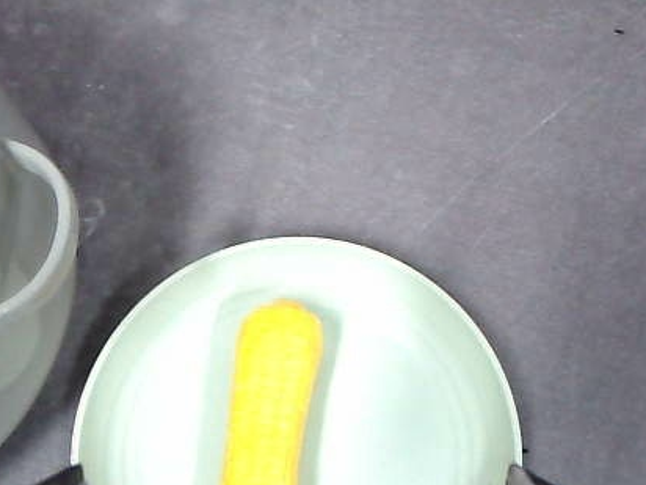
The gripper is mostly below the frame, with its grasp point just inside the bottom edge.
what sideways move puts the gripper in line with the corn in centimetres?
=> 1.3 cm left
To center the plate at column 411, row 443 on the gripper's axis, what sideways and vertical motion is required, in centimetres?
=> 5.5 cm right, then 9.3 cm down
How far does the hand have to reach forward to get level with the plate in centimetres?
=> 18.2 cm
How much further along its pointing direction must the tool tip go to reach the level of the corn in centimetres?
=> 15.3 cm
